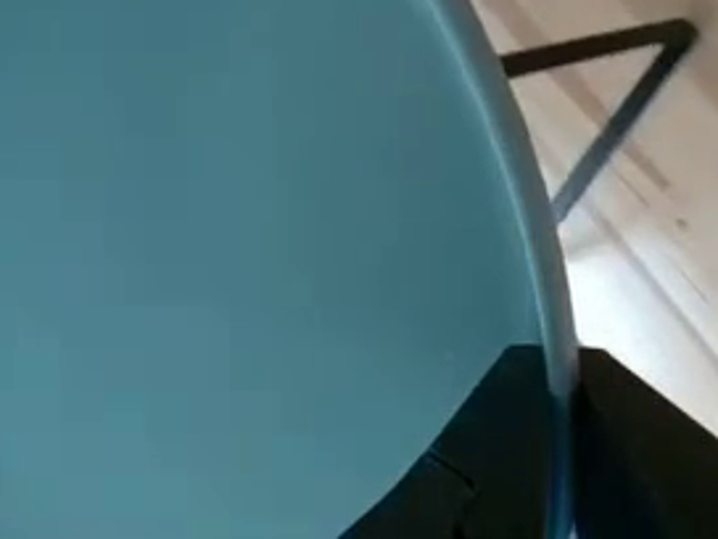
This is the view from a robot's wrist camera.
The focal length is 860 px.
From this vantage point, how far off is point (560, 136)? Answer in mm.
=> 424 mm
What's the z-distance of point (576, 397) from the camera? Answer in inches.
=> 3.5 in
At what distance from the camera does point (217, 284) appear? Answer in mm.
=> 134 mm
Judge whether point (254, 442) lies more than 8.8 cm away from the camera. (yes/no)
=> Yes
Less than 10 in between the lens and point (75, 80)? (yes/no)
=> Yes
